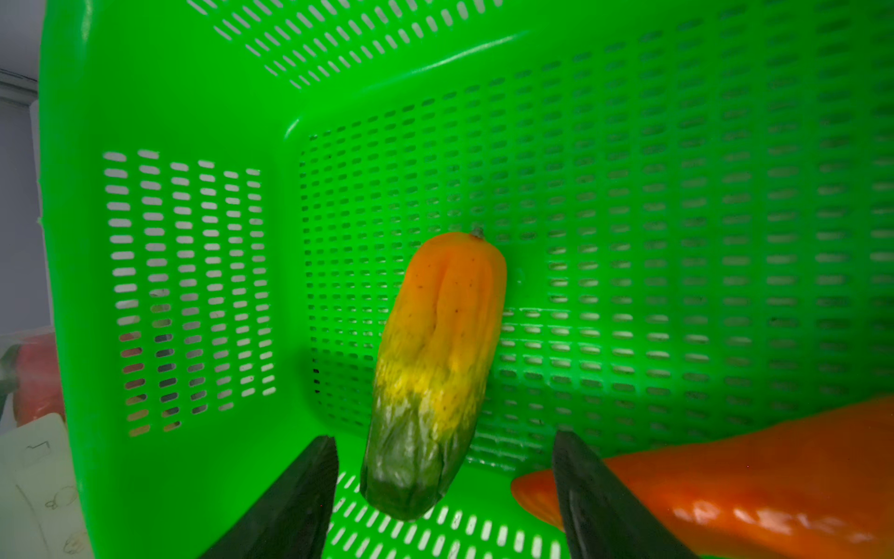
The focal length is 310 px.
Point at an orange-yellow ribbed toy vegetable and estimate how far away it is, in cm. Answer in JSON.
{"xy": [442, 329], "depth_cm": 12.0}
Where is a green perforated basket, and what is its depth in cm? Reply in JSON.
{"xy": [662, 146], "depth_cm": 11.9}
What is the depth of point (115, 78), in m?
0.143
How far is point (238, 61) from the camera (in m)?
0.159
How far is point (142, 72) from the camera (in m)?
0.147
